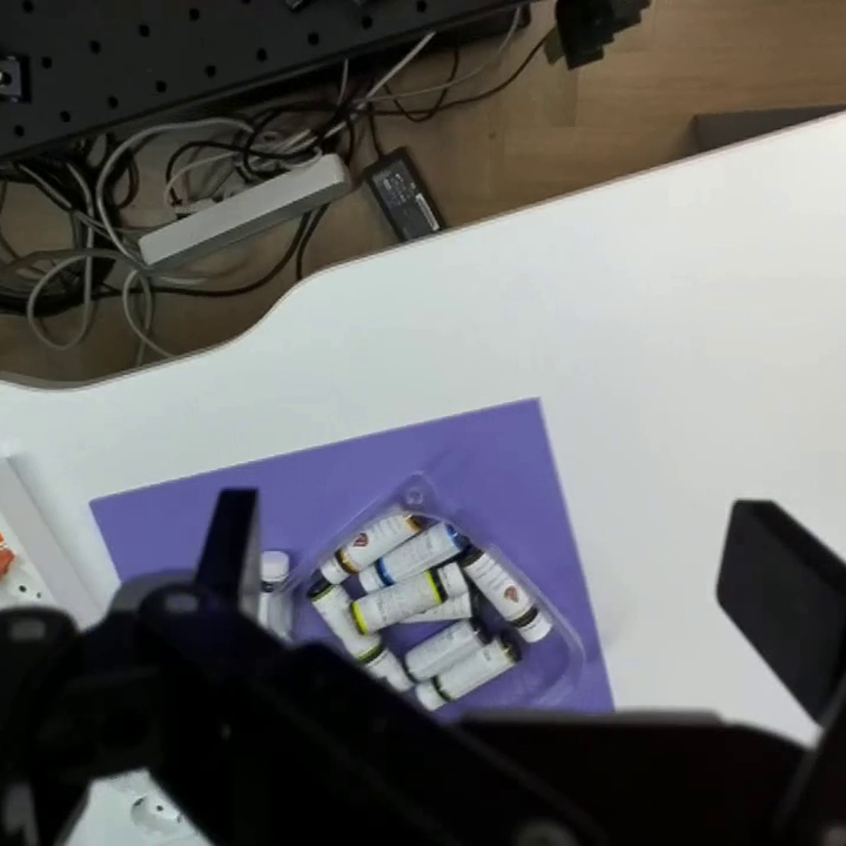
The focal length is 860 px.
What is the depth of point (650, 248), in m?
0.523
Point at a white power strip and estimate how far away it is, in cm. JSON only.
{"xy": [311, 186], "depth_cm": 119.6}
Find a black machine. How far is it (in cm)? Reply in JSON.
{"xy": [290, 753], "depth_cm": 8.8}
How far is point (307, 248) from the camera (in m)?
1.285
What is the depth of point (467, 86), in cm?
118.3
